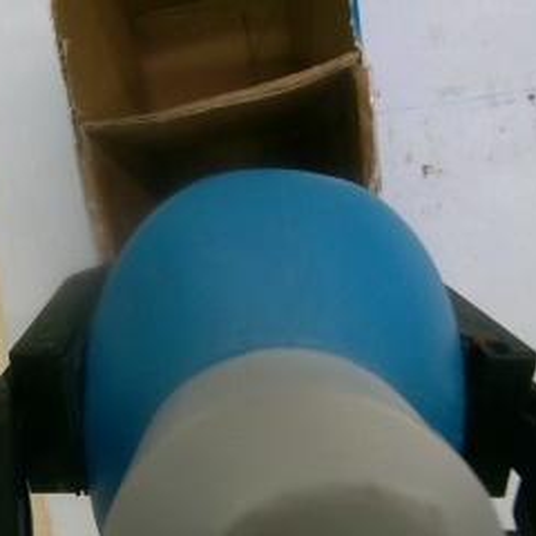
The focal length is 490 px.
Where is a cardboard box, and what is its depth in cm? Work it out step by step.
Position in the image: (257, 92)
Endpoints: (76, 130), (366, 79)
Size in pixels = √((366 − 76)² + (130 − 79)²) = 294 px
Real size ≈ 9.8 cm
Depth = focal length × real size / size in pixels = 490 × 9.8 / 294 = 16.3 cm
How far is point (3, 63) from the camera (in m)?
0.338
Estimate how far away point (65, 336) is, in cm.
7.8
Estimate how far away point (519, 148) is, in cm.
30.3
